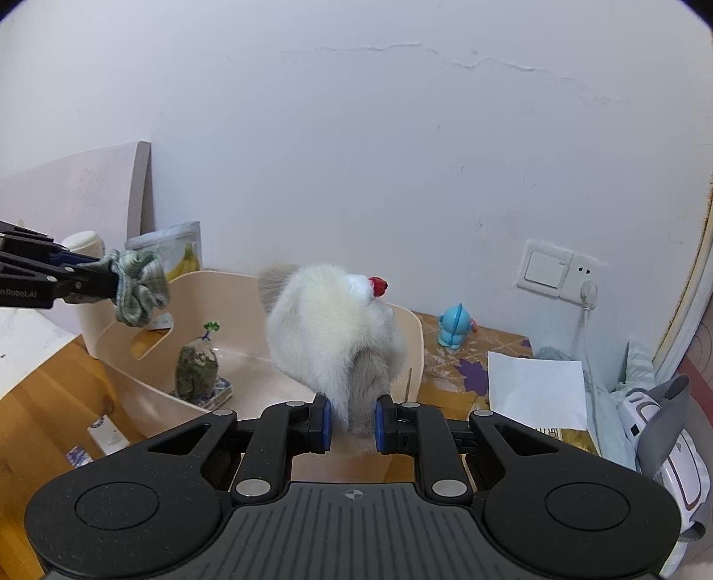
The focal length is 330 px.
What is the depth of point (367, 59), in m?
0.423
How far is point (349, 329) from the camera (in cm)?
12.1
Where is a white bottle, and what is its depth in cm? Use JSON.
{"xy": [85, 241], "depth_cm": 31.5}
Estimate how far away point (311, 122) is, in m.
0.497
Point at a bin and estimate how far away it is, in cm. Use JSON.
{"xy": [120, 353], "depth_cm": 28.3}
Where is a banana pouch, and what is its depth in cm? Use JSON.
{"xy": [181, 250], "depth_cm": 45.8}
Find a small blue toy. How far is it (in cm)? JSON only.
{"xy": [456, 325], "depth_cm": 48.8}
